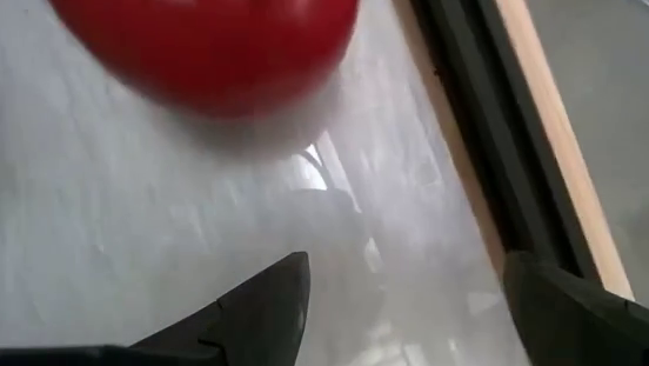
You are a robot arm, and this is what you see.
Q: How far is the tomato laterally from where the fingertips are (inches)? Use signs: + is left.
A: 1.6
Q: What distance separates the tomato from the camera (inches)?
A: 3.0
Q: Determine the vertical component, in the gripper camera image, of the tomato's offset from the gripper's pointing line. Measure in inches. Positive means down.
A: -2.3
